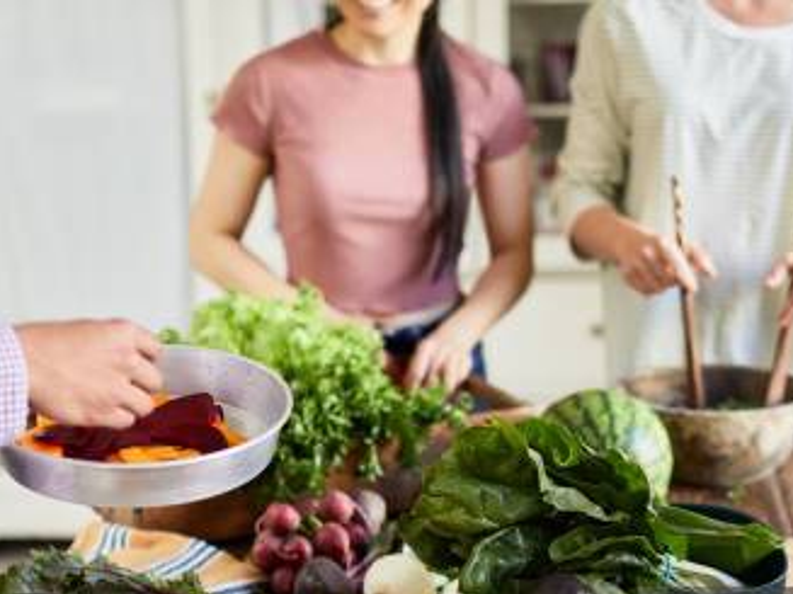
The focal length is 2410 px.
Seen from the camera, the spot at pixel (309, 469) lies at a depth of 2.9 meters.
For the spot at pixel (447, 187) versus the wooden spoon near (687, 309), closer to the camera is the wooden spoon near (687, 309).
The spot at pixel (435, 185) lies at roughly 3.5 meters from the camera.
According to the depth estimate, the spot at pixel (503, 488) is 2.4 meters from the camera.
